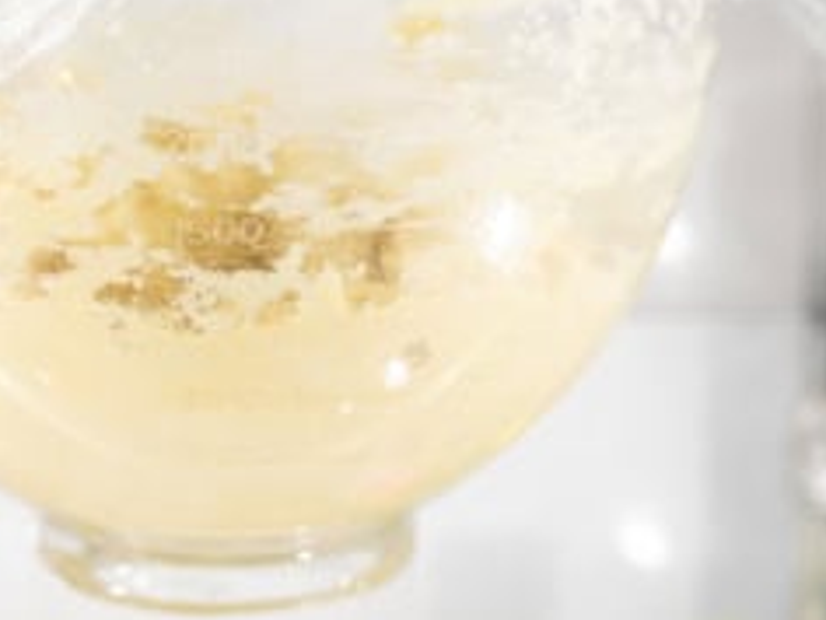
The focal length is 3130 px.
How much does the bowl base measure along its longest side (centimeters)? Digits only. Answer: 8.2
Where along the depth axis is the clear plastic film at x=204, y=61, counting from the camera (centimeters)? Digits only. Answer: 67.0
